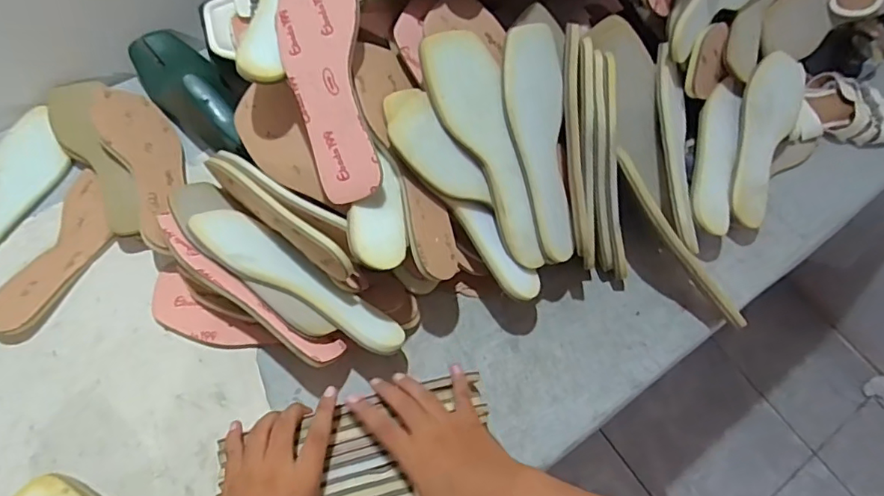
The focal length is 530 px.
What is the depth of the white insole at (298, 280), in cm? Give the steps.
Opposite edges: (191, 215), (401, 347)
True size ≈ 24.9 cm
Apparent size = √((401 - 191)² + (347 - 215)²) = 248 px
Depth = focal length × true size / apparent size = 530 × 24.9 / 248 = 53.2 cm
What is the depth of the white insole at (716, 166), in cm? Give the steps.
Opposite edges: (728, 79), (710, 234)
True size ≈ 18.7 cm
Apparent size = √((728 - 710)² + (234 - 79)²) = 156 px
Depth = focal length × true size / apparent size = 530 × 18.7 / 156 = 63.5 cm
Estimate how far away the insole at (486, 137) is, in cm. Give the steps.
Opposite edges: (464, 30), (520, 264)
True size ≈ 23.7 cm
Apparent size = √((520 - 464)² + (264 - 30)²) = 241 px
Depth = focal length × true size / apparent size = 530 × 23.7 / 241 = 52.1 cm
